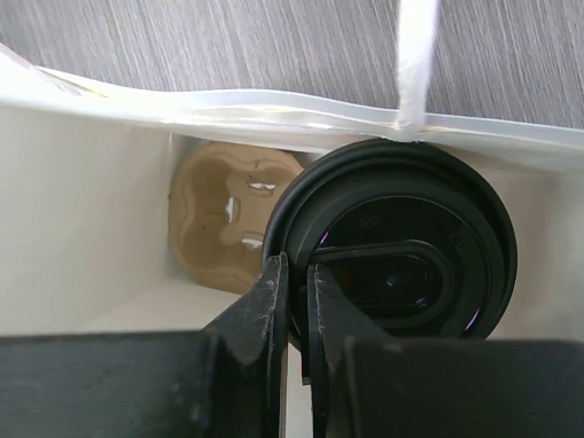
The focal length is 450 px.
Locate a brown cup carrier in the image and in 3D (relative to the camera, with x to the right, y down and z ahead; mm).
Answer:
(225,211), at (-52, -6, 353)

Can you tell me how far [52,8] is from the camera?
1.228 ft

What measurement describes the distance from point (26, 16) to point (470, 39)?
0.359 metres

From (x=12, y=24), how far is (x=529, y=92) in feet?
1.376

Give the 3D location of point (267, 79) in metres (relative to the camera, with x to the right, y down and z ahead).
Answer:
(-0.018, -0.108, 0.348)

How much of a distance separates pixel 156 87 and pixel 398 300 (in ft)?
0.969

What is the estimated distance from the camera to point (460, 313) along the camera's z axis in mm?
143

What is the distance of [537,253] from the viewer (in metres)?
0.282

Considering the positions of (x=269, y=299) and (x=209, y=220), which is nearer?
(x=269, y=299)

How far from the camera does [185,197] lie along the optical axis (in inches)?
13.12

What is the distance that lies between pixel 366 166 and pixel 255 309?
68 mm

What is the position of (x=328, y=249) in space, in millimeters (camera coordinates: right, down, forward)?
(12, 10, 141)

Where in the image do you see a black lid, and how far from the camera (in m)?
(399,256), 0.141 m

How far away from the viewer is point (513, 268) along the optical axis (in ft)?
0.470

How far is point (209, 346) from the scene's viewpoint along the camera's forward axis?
41mm

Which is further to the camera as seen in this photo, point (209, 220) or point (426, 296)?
point (209, 220)

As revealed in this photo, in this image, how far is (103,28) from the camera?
1.208ft

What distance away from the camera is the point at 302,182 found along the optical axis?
14.6 cm

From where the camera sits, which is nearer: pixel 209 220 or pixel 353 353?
pixel 353 353
